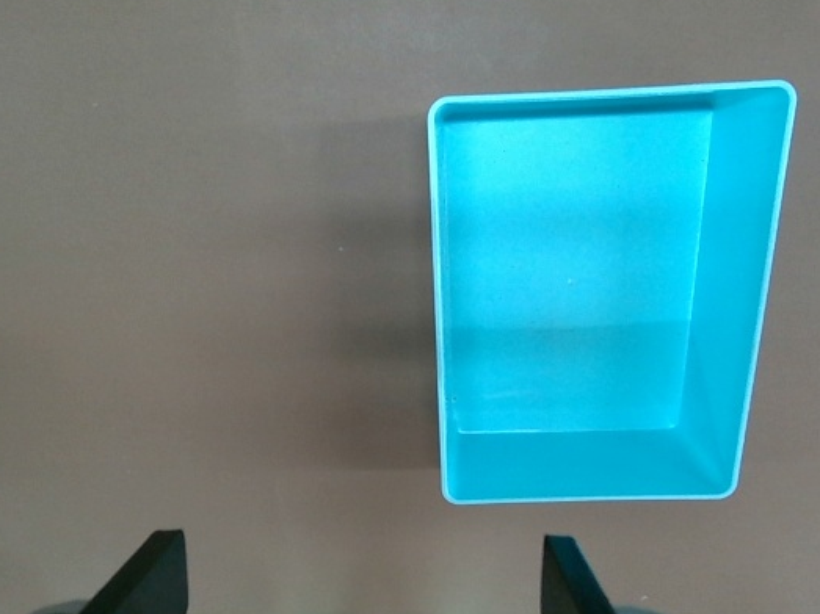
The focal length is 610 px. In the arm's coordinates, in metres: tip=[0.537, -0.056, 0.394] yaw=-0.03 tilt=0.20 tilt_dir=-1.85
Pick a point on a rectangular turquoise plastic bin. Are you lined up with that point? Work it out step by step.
Rectangular turquoise plastic bin: at (605, 218)
Spot straight below the gripper: (414, 260)
Error right in the picture ≈ 0.164 m
Error up in the picture ≈ 0.038 m
Picture right, in the arm's axes = (cos(yaw), sin(yaw)) = (cos(-0.03), sin(-0.03)) = (1.000, -0.030)
Picture up, in the arm's axes = (-sin(yaw), cos(yaw)) = (0.030, 1.000)
Move = error right * picture right + error up * picture up = 0.164 * (1.000, -0.030) + 0.038 * (0.030, 1.000) = (0.165, 0.033) m
Target = tip + move = (0.537, -0.056) + (0.165, 0.033) = (0.702, -0.023) m
Length of the move = sqrt(0.165^2 + 0.033^2) = 0.168 m
Lined up (within 0.02 m)? 0.168 >= 0.02, so no
